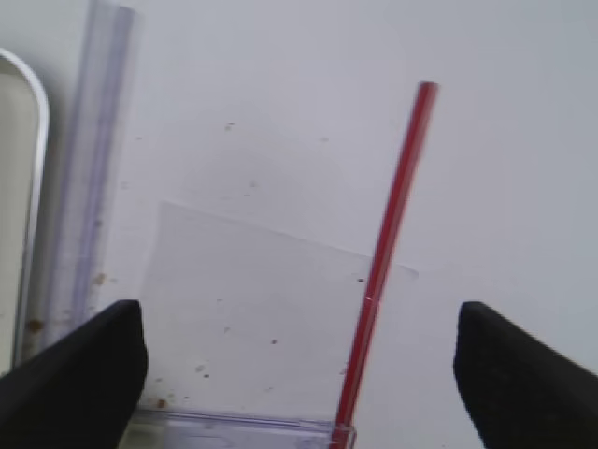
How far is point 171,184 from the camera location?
9.77 inches

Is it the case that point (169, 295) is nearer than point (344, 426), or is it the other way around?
point (169, 295)

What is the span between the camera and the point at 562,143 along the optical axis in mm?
273

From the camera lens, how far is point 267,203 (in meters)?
0.257

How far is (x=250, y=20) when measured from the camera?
23.7 centimetres

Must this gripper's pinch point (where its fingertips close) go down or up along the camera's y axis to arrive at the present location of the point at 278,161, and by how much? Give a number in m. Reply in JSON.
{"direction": "up", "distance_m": 0.060}

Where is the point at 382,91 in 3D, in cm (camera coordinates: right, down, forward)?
(4.5, -6.6, 25.3)

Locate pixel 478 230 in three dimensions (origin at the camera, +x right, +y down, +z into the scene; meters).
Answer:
(0.107, 0.012, 0.277)

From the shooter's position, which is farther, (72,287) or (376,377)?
(376,377)

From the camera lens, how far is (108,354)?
0.324 ft

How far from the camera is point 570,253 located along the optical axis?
0.288 m

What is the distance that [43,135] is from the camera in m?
0.217

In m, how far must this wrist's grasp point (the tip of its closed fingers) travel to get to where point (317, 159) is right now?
0.150

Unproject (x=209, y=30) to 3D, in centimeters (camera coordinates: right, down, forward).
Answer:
(-4.7, -9.2, 23.5)

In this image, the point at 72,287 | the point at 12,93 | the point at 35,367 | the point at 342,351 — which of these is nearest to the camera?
the point at 35,367

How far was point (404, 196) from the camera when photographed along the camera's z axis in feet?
0.875

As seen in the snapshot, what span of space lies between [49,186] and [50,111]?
3.8 centimetres

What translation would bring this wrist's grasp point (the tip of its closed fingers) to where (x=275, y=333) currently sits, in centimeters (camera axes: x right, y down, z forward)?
(-1.6, 4.1, 15.4)

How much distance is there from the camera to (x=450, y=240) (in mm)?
276

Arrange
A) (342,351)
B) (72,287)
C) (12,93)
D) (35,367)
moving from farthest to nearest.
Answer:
(342,351)
(72,287)
(12,93)
(35,367)

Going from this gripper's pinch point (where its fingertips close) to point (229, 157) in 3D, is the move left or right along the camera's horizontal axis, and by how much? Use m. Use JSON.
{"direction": "left", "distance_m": 0.039}

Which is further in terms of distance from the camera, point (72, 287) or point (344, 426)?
point (344, 426)

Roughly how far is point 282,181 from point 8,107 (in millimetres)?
142

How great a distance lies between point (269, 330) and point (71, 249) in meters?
0.119

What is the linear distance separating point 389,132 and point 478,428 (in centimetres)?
17.8

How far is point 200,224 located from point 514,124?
189 millimetres

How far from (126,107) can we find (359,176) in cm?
13.0
